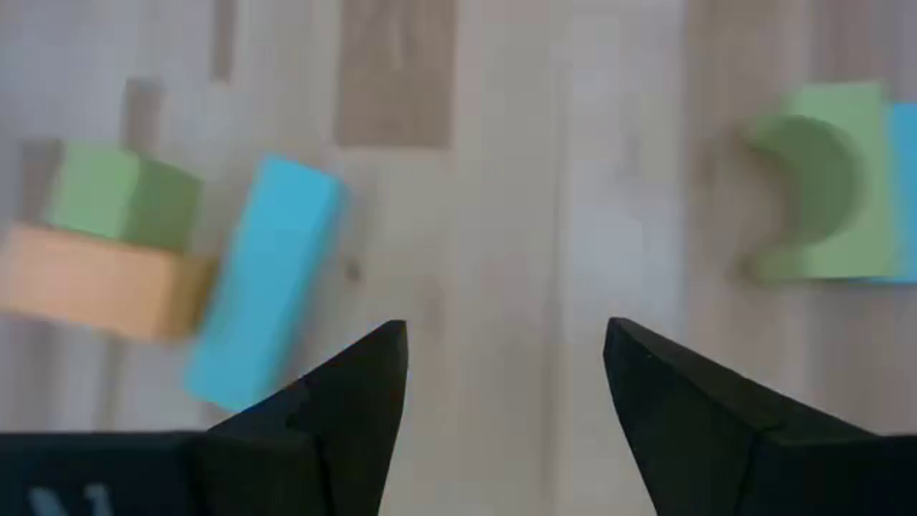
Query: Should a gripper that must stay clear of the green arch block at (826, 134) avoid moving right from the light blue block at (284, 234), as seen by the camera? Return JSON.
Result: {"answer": "yes"}
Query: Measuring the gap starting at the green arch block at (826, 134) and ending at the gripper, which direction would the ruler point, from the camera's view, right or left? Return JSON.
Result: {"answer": "left"}
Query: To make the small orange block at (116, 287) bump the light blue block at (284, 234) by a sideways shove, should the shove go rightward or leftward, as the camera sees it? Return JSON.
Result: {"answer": "rightward"}
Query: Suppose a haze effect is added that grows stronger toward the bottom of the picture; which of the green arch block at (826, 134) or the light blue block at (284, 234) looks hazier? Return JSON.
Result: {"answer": "the light blue block"}
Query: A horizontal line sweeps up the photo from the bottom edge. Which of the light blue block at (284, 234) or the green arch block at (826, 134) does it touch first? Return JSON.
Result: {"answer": "the light blue block"}
